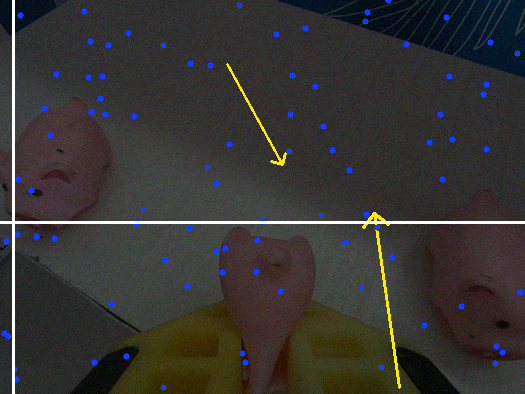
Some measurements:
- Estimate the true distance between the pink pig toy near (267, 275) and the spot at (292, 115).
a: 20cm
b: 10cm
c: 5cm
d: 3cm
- b
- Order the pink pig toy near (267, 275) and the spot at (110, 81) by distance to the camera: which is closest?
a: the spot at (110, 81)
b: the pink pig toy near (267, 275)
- b
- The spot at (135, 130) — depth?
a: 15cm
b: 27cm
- a
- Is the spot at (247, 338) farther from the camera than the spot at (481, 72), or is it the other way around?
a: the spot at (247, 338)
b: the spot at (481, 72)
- b
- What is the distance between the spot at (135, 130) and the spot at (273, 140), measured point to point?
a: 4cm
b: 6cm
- b
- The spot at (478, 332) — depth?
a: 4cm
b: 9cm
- b
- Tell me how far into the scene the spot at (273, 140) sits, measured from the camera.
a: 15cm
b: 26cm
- a
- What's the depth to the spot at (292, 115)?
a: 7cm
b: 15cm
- b
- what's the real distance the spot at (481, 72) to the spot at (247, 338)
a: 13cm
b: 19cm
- b
